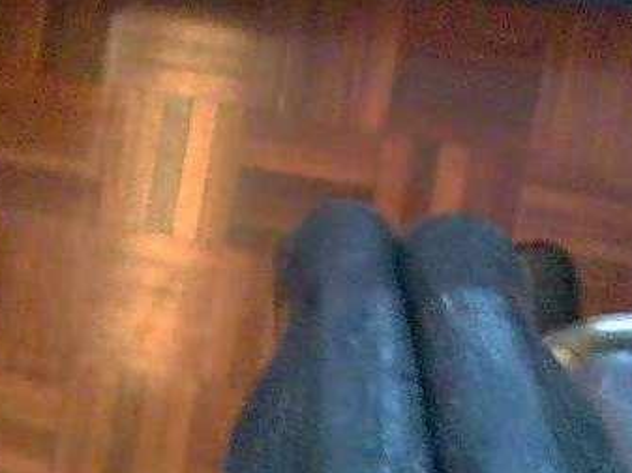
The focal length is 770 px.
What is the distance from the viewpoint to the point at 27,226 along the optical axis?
0.704 metres

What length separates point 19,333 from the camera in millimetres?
710

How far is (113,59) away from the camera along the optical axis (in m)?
0.683

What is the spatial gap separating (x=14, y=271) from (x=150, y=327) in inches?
5.52

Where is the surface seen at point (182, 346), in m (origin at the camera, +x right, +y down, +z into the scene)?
(-0.121, 0.099, 0.691)

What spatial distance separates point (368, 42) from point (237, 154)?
153 millimetres

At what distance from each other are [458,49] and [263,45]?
0.171 metres

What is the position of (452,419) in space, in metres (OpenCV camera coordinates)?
(0.011, 0.015, 0.062)

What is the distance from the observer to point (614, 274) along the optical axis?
636 millimetres

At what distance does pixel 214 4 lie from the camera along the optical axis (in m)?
0.666

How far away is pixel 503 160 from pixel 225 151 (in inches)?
9.62

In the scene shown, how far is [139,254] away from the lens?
0.692 meters

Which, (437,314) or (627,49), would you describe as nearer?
(437,314)

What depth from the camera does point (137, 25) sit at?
67.8 cm

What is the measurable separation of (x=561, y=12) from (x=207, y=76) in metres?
0.313

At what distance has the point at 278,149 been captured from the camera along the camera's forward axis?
2.187 ft

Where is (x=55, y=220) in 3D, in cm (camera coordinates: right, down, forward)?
(-24.1, -1.5, 70.1)

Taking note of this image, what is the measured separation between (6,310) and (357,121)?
1.216ft

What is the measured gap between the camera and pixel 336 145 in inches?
25.95
